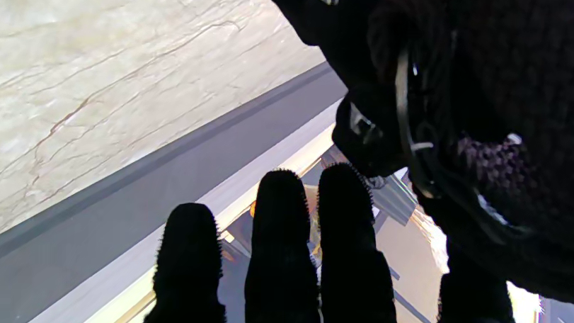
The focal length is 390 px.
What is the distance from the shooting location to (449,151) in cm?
7.8

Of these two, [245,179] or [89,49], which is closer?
[89,49]

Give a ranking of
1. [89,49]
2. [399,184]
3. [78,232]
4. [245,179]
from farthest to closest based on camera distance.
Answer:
[399,184] > [245,179] > [78,232] > [89,49]

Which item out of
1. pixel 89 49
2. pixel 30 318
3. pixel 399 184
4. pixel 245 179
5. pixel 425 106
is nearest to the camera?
pixel 425 106

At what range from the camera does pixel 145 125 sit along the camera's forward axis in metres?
0.452

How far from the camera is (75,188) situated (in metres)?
0.455

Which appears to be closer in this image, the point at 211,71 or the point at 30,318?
the point at 30,318

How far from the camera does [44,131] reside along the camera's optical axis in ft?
1.075

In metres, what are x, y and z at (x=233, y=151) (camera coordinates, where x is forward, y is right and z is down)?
(0.598, -0.076, -0.014)

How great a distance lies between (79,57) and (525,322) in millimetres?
760

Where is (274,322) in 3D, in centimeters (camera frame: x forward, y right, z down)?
(8.9, -0.2, 3.7)

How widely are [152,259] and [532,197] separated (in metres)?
0.433

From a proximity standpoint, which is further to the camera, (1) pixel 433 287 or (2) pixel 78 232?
(1) pixel 433 287

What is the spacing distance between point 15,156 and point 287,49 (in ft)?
1.289

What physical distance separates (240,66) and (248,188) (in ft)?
0.536

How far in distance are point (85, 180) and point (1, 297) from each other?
0.429 feet

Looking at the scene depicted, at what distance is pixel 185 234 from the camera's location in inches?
4.30

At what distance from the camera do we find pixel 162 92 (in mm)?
416

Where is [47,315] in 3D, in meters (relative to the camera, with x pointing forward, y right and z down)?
(0.377, -0.211, 0.139)

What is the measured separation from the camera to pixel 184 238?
10.9 cm

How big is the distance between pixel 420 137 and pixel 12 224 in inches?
17.45

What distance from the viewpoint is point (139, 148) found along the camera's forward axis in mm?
492

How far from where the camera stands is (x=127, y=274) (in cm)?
42.5
